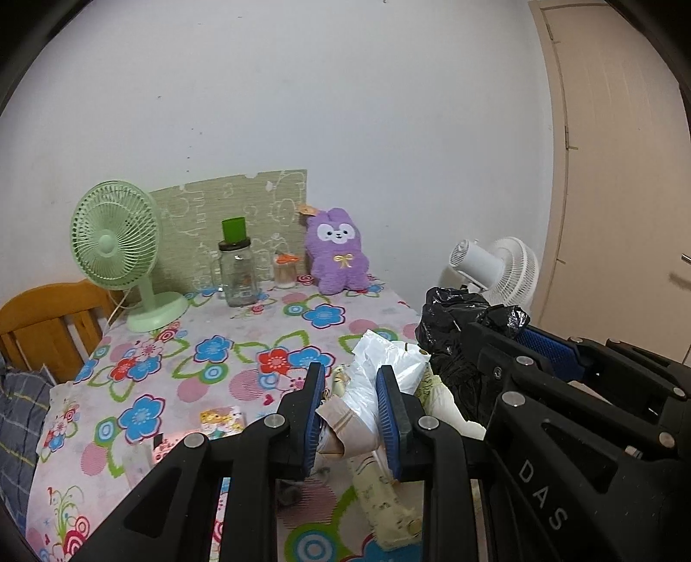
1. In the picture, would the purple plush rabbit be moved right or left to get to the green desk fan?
left
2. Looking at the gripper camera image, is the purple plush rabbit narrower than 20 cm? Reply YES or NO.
YES
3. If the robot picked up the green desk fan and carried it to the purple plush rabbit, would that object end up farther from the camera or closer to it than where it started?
farther
